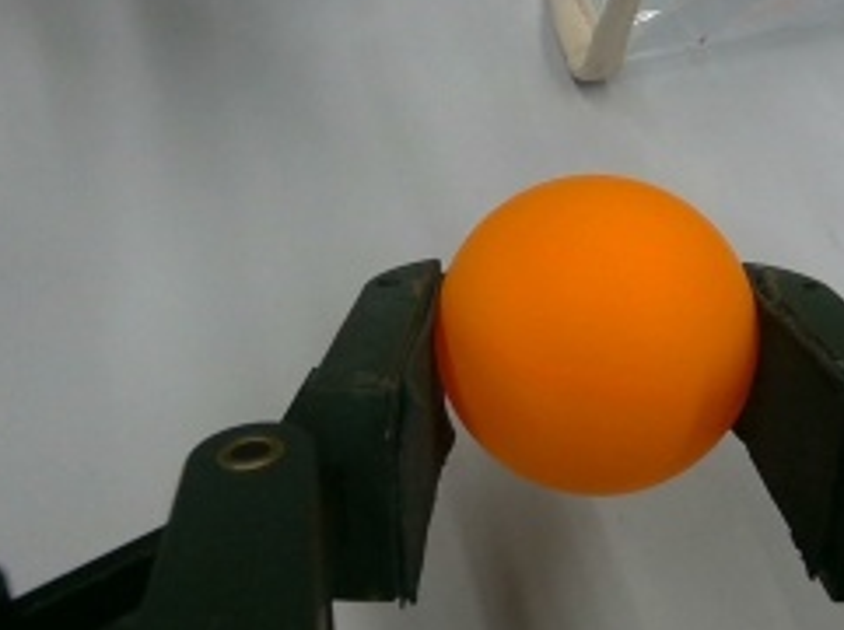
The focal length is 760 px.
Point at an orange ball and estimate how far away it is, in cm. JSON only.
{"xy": [597, 341], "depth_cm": 7.2}
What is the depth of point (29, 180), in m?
0.156
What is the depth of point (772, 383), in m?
0.082
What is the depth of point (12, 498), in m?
0.128
